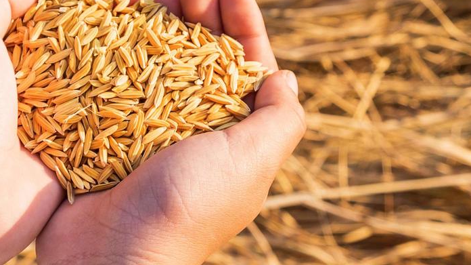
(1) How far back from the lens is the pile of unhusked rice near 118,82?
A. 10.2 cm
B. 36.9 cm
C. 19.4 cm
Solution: B.
